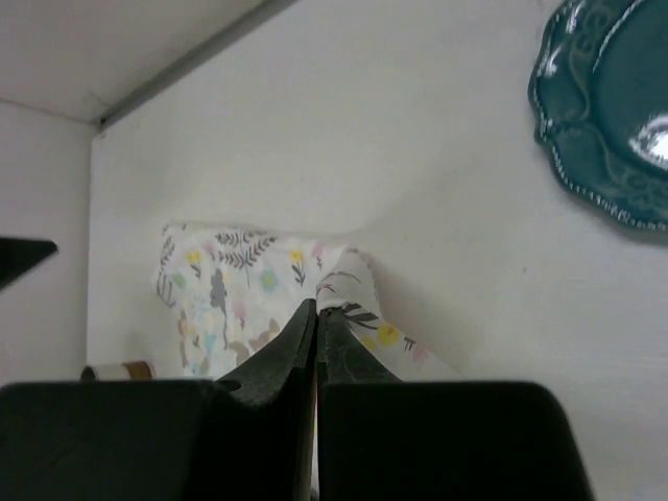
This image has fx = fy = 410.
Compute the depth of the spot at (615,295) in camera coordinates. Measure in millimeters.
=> about 261 mm
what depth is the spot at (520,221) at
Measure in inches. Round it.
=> about 12 in
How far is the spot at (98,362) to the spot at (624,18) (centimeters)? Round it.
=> about 87 cm
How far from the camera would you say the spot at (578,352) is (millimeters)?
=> about 271 mm
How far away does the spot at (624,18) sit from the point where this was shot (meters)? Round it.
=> about 0.26 m
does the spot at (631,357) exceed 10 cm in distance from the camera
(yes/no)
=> yes
